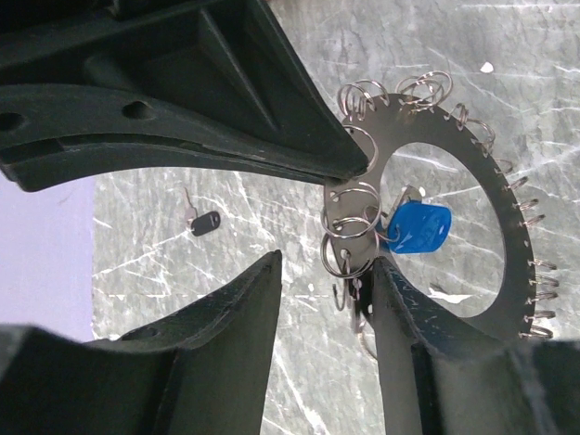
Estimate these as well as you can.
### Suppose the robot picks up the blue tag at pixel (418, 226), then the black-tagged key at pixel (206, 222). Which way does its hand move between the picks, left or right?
left

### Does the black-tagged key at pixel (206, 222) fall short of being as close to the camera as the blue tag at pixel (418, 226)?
yes

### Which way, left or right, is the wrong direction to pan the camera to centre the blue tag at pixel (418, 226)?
left

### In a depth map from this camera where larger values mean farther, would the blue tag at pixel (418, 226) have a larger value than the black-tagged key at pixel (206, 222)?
no

